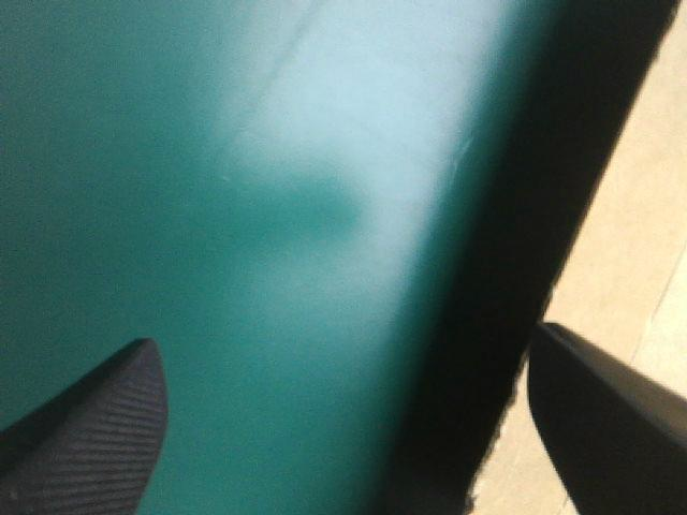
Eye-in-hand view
estimated depth of pixel column 238, row 310 (m): 0.177
viewer distance to pixel column 247, row 245 (m): 0.172
measured depth of pixel column 222, row 237 (m): 0.169
viewer distance to pixel column 344, row 324 (m): 0.187
pixel column 590, row 127 depth (from camera) (m): 0.190
